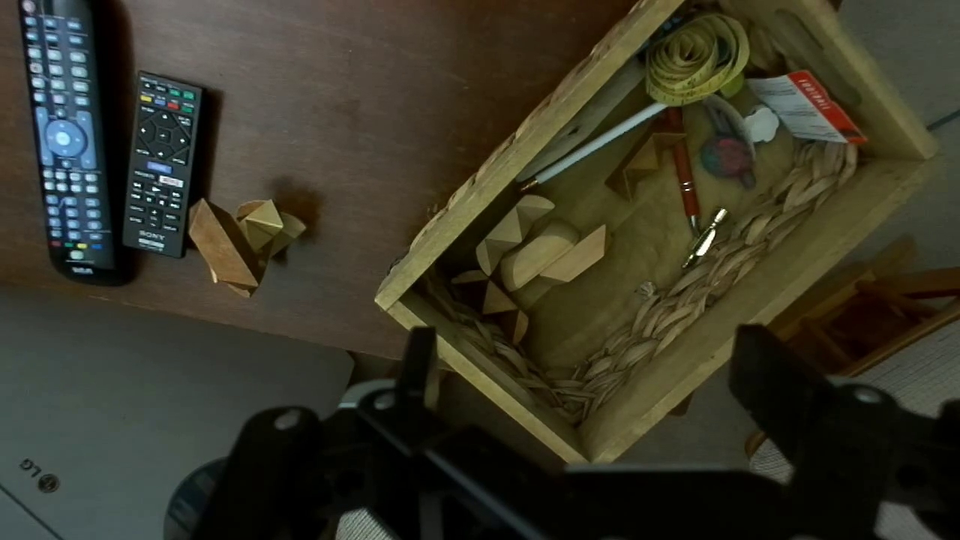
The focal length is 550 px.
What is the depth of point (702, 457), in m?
1.15
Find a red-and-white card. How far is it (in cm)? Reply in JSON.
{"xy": [809, 105], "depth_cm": 35.7}
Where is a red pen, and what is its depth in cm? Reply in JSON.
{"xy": [685, 176], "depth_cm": 42.4}
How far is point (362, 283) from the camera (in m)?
0.46
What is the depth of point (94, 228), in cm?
40.0
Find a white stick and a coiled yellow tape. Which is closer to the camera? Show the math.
White stick: at (600, 142), depth ≈ 40.2 cm
Coiled yellow tape: at (698, 60), depth ≈ 36.5 cm
Compare the depths: 36.5 < 40.2
Closer to the camera: coiled yellow tape
